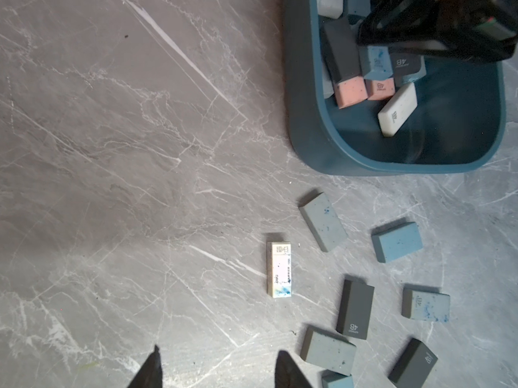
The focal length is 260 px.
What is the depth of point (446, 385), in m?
0.253
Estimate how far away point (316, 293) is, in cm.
23.1
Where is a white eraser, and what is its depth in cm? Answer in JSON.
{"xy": [280, 270], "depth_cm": 21.2}
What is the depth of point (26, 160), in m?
0.190
